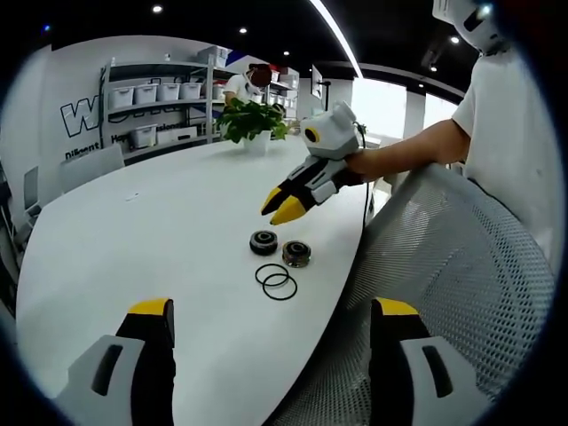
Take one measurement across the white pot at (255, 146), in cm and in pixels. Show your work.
Actual size: about 13.4 cm
Edge pixels: (245, 150), (269, 140)
Size in pixels = sqrt((269 - 245)^2 + (150 - 140)^2) = 26 px
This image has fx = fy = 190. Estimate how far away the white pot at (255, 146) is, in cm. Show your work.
Distance from the camera = focal length * actual size / size in pixels = 190 * 13.4 / 26 = 97.9 cm
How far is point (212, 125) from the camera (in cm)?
253.9
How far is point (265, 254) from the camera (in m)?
0.278
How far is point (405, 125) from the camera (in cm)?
423.3
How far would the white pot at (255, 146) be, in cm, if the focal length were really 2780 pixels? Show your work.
Distance from the camera = focal length * actual size / size in pixels = 2780 * 13.4 / 26 = 1432.8 cm
